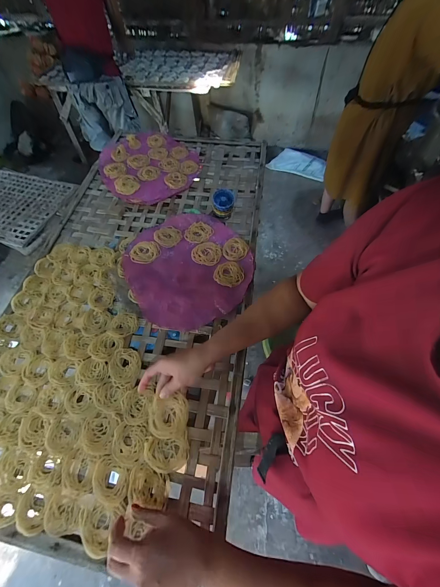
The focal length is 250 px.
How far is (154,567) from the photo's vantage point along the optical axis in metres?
0.295

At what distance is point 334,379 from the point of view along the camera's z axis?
267mm

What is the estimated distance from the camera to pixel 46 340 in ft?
1.898

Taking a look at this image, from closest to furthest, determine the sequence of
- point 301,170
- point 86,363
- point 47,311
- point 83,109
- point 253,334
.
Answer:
point 253,334 < point 86,363 < point 47,311 < point 83,109 < point 301,170

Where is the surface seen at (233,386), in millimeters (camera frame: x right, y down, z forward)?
(27, 184, 496)

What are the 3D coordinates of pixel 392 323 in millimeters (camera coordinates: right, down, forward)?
(160, 28, 232)

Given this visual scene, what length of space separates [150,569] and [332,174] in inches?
62.46

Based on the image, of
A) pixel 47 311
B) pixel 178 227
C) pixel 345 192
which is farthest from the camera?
pixel 345 192

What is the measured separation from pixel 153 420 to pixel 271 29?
236.0cm

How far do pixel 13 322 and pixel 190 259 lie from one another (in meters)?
0.454

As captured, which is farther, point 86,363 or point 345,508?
point 86,363

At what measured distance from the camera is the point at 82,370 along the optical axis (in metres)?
0.532

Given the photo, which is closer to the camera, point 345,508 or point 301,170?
point 345,508

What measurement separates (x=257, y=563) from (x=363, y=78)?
5.297 ft

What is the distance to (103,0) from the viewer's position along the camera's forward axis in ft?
5.530

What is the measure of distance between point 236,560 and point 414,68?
4.478ft

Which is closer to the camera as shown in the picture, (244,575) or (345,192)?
(244,575)

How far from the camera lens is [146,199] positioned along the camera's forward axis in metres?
0.811

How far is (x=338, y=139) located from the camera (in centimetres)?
114.0

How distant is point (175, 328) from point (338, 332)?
0.384 meters

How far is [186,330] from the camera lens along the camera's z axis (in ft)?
1.877

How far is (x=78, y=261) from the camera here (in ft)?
2.259

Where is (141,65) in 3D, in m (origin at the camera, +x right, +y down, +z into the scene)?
(-0.584, -1.699, 1.856)
